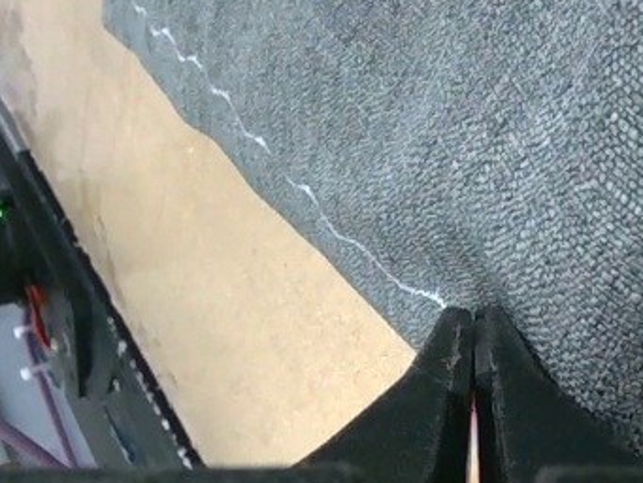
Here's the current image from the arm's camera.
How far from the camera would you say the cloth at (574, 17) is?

11 centimeters

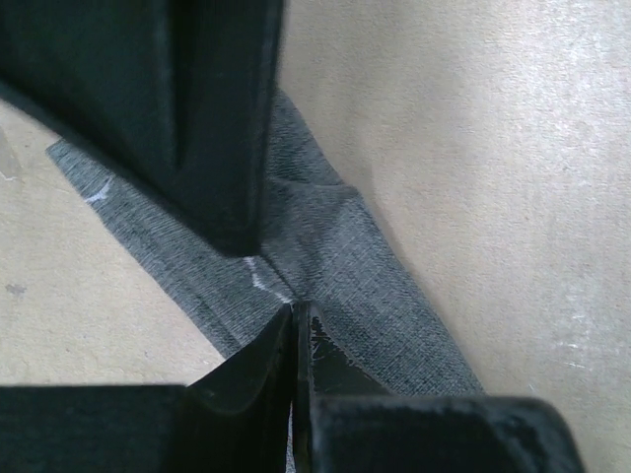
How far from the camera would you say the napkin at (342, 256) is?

15 centimeters

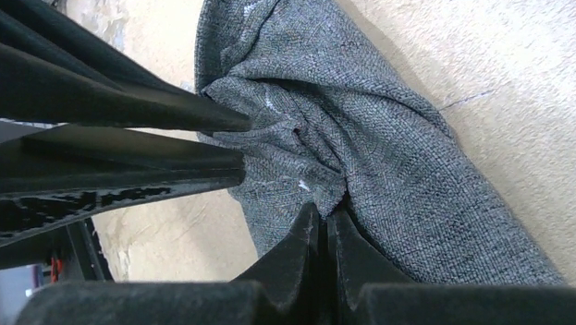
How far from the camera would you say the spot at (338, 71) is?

13 centimeters

